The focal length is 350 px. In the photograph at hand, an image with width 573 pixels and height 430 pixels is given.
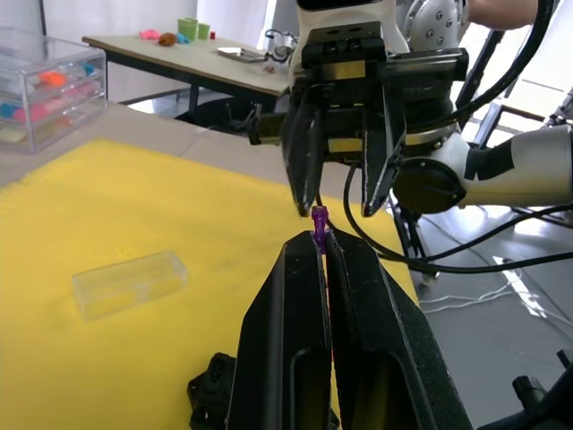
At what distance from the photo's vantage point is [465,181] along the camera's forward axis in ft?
0.992

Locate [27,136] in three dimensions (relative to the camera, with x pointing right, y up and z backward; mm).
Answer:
(-372, 106, -496)

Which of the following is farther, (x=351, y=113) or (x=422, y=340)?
(x=351, y=113)

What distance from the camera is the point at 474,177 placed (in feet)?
0.991

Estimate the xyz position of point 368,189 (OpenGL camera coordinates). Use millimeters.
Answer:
(28, 8, -123)

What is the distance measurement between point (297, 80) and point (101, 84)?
0.676m

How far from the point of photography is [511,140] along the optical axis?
30.0 cm

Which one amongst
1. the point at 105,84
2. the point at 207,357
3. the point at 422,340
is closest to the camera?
the point at 422,340

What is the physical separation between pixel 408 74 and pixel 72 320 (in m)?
0.298

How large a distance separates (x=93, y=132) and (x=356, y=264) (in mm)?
682

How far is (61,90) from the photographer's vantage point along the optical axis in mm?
567

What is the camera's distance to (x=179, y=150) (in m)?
0.634

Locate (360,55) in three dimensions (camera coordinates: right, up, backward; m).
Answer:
(0.032, 0.068, -0.155)

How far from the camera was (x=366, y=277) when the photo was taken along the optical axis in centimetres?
7.0

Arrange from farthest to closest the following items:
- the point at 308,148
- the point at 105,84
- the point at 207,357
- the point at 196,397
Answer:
the point at 105,84
the point at 207,357
the point at 196,397
the point at 308,148

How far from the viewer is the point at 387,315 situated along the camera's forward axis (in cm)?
6.2

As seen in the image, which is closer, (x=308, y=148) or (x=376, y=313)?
(x=376, y=313)

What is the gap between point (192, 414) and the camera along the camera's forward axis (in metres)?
0.238

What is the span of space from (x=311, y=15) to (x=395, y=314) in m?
0.164

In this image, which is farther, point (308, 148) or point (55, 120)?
point (55, 120)

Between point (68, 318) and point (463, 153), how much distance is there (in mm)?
355

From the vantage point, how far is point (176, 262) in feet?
1.160

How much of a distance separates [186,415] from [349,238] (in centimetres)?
21.9
